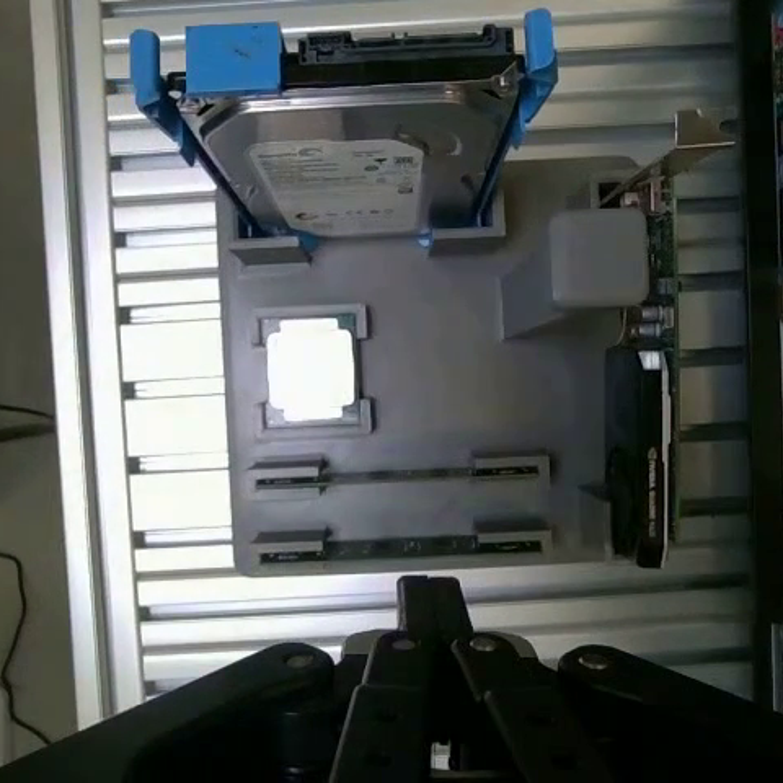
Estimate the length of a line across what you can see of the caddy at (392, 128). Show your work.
Physical size ≈ 10.9 cm
Edges: (174, 138), (526, 122)
Size in pixels = √((526 − 174)² + (138 − 122)²) = 352 px
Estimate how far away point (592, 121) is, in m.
0.333
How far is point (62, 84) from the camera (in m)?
0.336
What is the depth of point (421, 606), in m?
0.131
